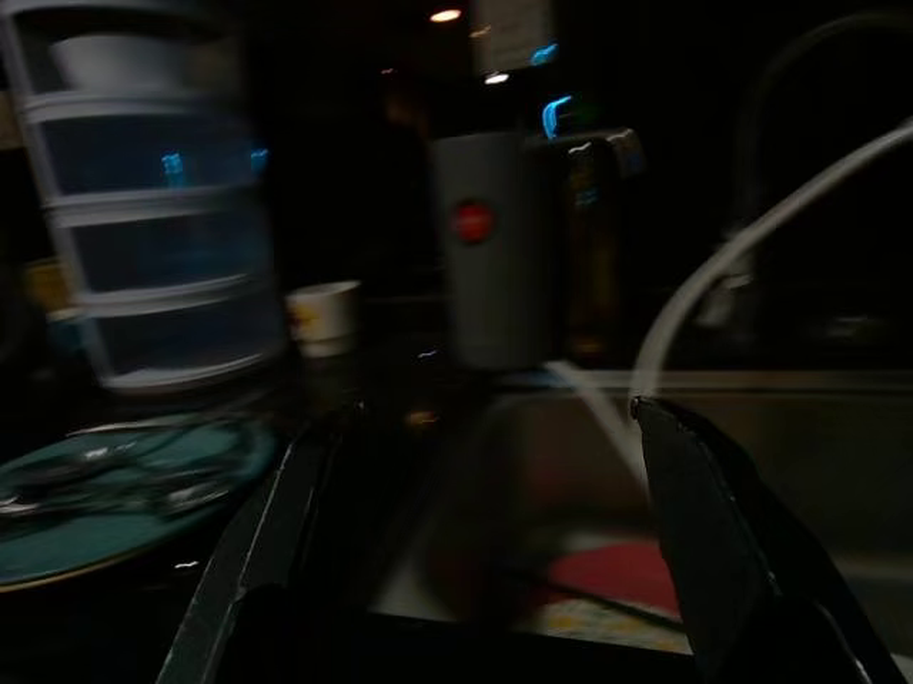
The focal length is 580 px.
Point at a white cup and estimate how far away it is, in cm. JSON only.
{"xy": [324, 309], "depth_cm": 70.9}
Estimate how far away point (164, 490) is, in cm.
39.1
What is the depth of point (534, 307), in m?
0.598
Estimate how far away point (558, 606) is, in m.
0.539
